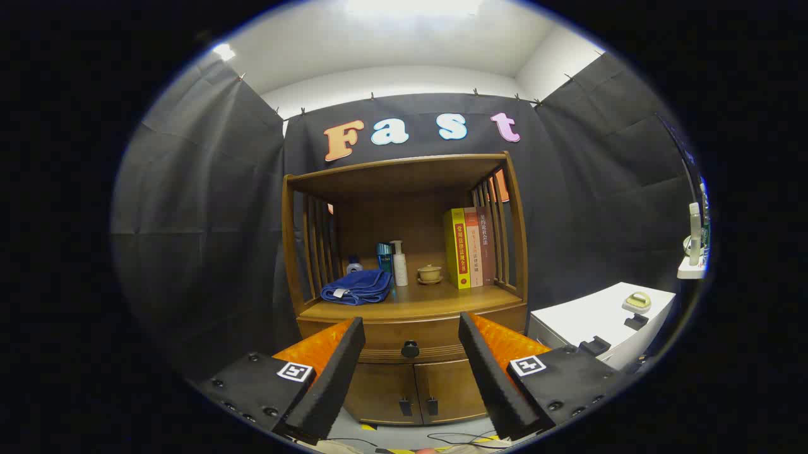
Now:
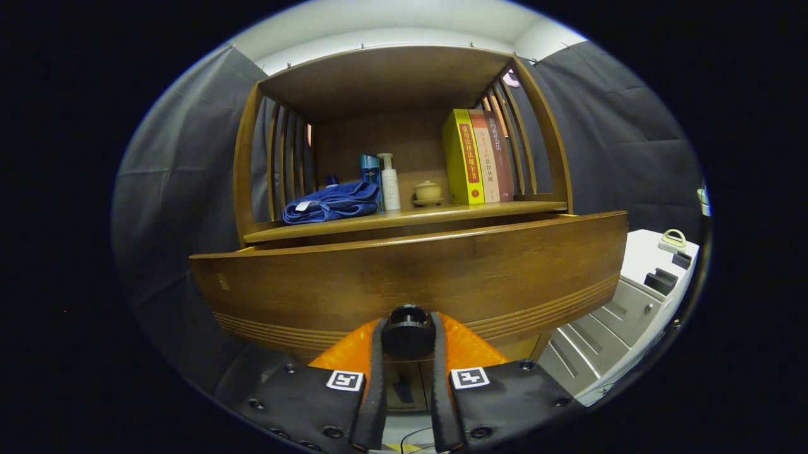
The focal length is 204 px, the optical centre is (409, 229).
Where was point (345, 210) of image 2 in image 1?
[369, 298]
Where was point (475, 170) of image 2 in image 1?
[464, 264]
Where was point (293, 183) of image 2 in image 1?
[324, 263]
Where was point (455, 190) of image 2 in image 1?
[450, 271]
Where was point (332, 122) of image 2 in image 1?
[350, 203]
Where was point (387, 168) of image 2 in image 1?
[398, 253]
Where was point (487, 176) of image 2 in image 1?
[474, 267]
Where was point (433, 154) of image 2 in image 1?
[436, 236]
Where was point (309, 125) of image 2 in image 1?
[331, 204]
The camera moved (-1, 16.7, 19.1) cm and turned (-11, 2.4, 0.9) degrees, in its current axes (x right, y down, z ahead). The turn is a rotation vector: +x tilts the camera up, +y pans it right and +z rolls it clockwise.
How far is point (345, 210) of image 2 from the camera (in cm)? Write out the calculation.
Match in image 1: (369, 298)
Lens distortion: too large to triangulate
Depth: about 40.3 cm
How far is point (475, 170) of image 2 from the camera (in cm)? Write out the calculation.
Match in image 1: (464, 264)
Lens distortion: too large to triangulate
Depth: about 46.4 cm
